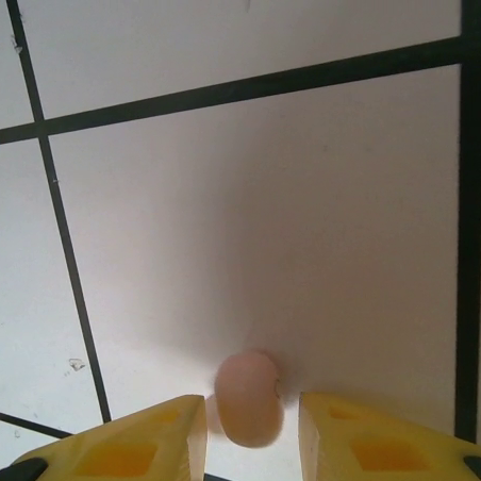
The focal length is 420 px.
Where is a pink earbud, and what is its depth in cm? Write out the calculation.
Pixel: (249, 399)
Edge pixels: (243, 351), (253, 447)
Size in the image = √((253 − 243)² + (447 − 351)²) = 97 px
True size ≈ 2.2 cm
Distance = focal length × true size ÷ size in the image = 420 × 2.2 ÷ 97 = 9.5 cm
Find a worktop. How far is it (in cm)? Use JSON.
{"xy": [329, 213], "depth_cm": 8.2}
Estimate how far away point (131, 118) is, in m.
0.096
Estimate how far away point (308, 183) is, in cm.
8.2
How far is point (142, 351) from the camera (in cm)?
11.6
